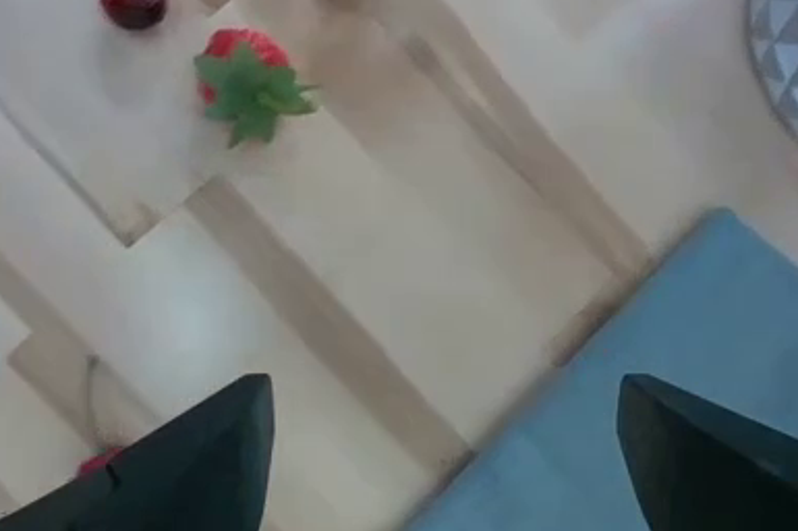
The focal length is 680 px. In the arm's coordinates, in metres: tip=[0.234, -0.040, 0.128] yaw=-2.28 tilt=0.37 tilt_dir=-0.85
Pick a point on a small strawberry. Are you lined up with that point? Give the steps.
Small strawberry: at (249, 86)
Spot straight below the gripper: (407, 341)
Gap right in the image ~ -0.053 m
Gap up in the image ~ 0.085 m
Image right, in the arm's axes = (cos(yaw), sin(yaw)) = (cos(-2.28), sin(-2.28)) = (-0.651, -0.759)
Image up, in the arm's axes = (-sin(yaw), cos(yaw)) = (0.759, -0.651)
Move = gap right * image right + gap up * image up = -0.053 * (-0.651, -0.759) + 0.085 * (0.759, -0.651) = (0.099, -0.015) m
Target = tip + move = (0.234, -0.040) + (0.099, -0.015) = (0.333, -0.055) m
Length of the move = sqrt(0.099**2 + (-0.015)**2) = 0.100 m
Lined up (within 0.02 m)? 0.100 >= 0.02, so no
